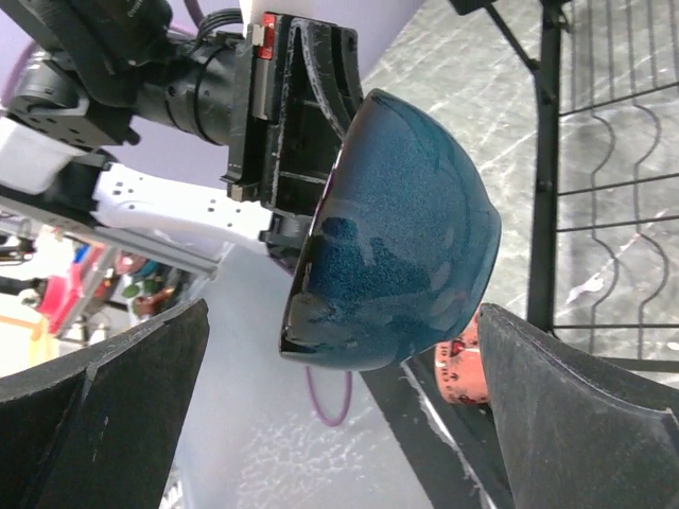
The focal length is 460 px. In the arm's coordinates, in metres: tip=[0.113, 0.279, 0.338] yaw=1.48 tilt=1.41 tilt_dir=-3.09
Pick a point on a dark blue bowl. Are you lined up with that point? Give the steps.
Dark blue bowl: at (398, 255)
Going straight down, the gripper lands at: (624, 418)
Gap right in the image ≈ 0.018 m (as if seen from straight overhead; perspective puts the point's pixel left of the landing spot)
Gap up in the image ≈ 0.018 m
Image right, in the arm's axes = (cos(yaw), sin(yaw)) = (cos(1.48), sin(1.48)) = (0.091, 0.996)
Image up, in the arm's axes = (-sin(yaw), cos(yaw)) = (-0.996, 0.091)
Move = gap right · image right + gap up · image up = 0.018 · (0.091, 0.996) + 0.018 · (-0.996, 0.091) = (-0.016, 0.020) m
Target = tip + move = (0.113, 0.279) + (-0.016, 0.020) = (0.097, 0.299) m
Distance to move = √((-0.016)² + 0.020²) = 0.026 m
Lined up (within 0.02 m)? 0.026 ≥ 0.02, so no
